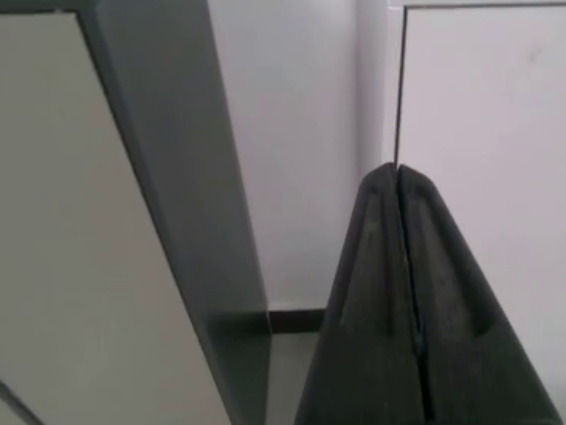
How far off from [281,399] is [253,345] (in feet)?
0.506

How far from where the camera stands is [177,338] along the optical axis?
0.502 metres

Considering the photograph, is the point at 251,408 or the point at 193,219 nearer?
the point at 193,219

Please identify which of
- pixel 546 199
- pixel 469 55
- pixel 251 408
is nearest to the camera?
pixel 469 55

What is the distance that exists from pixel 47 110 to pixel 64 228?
0.105 metres

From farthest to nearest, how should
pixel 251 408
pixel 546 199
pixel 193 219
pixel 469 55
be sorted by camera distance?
1. pixel 251 408
2. pixel 193 219
3. pixel 546 199
4. pixel 469 55

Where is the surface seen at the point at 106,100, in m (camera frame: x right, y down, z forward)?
(-0.108, -0.070, 0.328)

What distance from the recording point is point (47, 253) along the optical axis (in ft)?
1.392

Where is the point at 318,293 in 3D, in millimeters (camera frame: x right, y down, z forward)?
(61, 135, 841)

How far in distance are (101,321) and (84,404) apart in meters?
0.168

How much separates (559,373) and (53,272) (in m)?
0.526

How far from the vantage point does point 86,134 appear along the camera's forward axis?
13.59 inches

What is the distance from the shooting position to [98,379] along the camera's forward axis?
55.6 cm

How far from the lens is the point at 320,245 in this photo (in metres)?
0.761

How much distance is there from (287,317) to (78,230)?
528 millimetres

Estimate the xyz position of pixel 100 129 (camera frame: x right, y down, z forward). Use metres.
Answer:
(-0.116, -0.054, 0.342)

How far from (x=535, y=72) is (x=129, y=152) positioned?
10.52 inches

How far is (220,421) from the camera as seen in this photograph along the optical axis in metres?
0.627

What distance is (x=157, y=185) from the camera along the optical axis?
38.0 centimetres

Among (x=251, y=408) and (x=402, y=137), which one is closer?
(x=402, y=137)

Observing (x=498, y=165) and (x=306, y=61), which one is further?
(x=306, y=61)

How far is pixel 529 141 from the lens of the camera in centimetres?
31.7

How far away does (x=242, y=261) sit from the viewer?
0.669m
